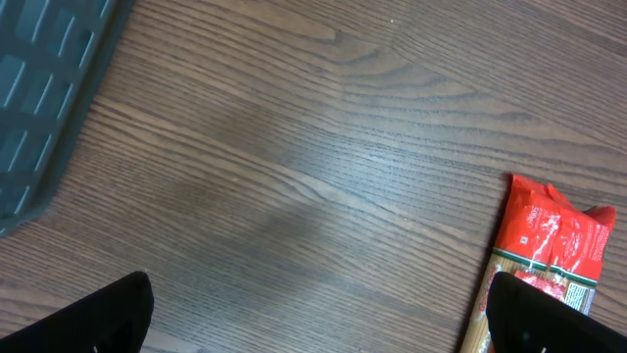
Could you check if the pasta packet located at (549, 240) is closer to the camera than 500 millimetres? Yes
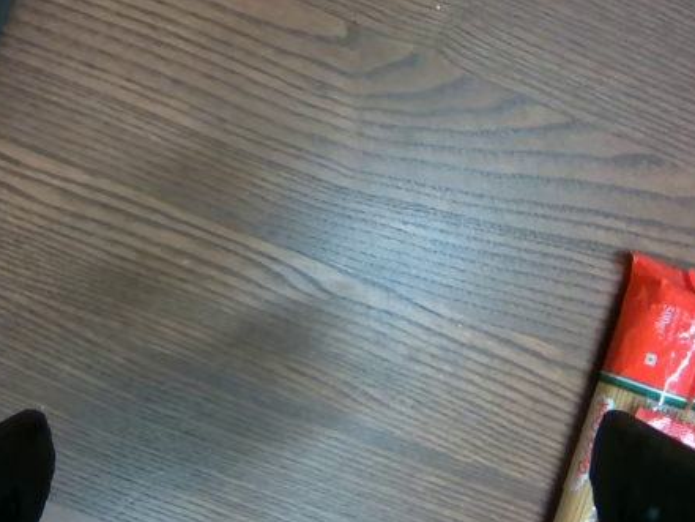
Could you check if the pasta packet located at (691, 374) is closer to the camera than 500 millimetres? Yes
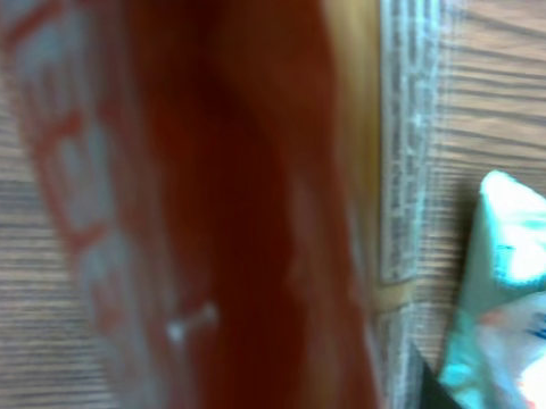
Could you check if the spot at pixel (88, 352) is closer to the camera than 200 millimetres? Yes
